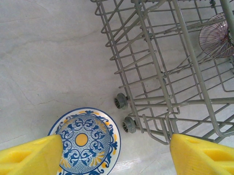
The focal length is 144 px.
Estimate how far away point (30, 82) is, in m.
0.256
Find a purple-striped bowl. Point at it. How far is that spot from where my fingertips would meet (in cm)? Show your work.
Where the fingertips would meet: at (116, 142), depth ≈ 9.3 cm
Purple-striped bowl: at (217, 36), depth ≈ 39.9 cm
Ahead = object depth - fingertip depth = 39.9 - 9.3 = 30.6 cm
Right of the fingertips ≈ 28.8 cm
Down from the fingertips ≈ -18.0 cm
Straight-line distance = √(ahead² + right² + down²) = √(30.6² + 28.8² + (-18.0)²) = 45.7 cm
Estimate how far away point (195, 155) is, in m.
0.066
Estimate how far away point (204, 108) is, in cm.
42.5
